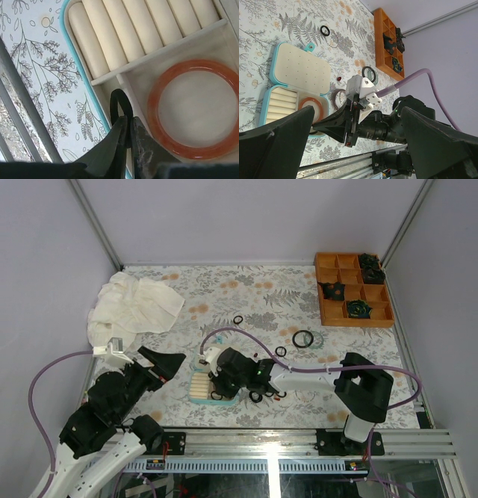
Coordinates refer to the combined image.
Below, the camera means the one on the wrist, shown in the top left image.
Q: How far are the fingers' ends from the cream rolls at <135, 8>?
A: Roughly 0.078 m
